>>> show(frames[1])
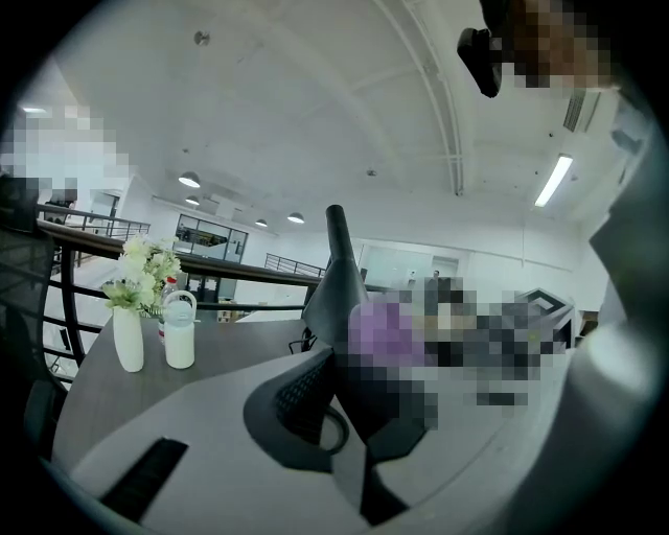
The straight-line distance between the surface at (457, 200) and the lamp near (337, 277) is 393 cm.
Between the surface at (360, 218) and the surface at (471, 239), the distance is 274 cm.
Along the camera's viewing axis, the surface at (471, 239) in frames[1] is 254 cm out.
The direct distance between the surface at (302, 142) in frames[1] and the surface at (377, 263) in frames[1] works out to 386 cm.
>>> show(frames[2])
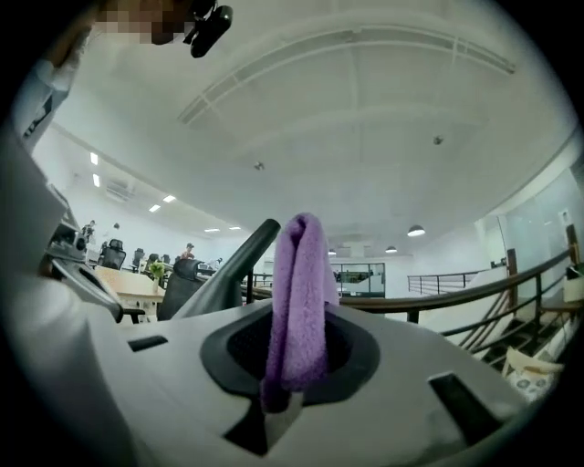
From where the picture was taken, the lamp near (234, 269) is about 22 cm away.
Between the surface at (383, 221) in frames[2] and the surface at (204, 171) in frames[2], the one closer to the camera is the surface at (204, 171) in frames[2].
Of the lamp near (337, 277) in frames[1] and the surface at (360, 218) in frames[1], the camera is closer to the lamp near (337, 277) in frames[1].
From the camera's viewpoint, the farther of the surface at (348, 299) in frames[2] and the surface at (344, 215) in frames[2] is the surface at (344, 215) in frames[2].
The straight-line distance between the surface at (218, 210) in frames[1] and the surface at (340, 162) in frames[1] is 454 cm.
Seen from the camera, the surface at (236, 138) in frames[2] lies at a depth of 217 cm.
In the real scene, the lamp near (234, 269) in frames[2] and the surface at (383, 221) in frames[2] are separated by 554 cm, point to point.
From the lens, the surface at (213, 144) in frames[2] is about 209 cm away.
